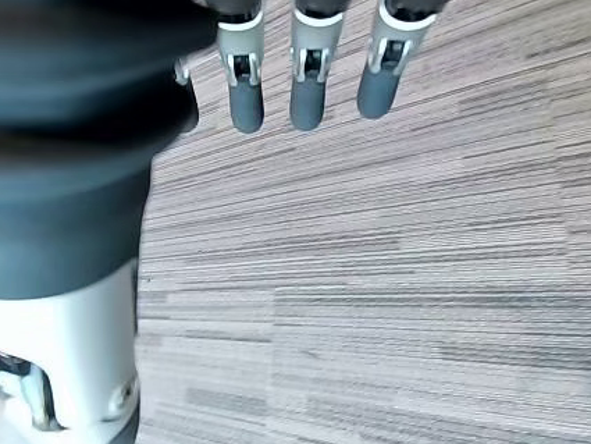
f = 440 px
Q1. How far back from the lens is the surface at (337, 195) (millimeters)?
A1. Around 799 millimeters.

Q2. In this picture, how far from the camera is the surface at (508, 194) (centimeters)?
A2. Around 66.5 centimeters.

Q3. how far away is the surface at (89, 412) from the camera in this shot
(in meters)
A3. Approximately 0.087 meters.

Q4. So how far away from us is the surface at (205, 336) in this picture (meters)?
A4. Looks like 0.873 meters.

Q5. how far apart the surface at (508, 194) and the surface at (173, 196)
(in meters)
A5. roughly 0.695 meters

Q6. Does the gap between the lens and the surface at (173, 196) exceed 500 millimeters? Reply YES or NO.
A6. YES.

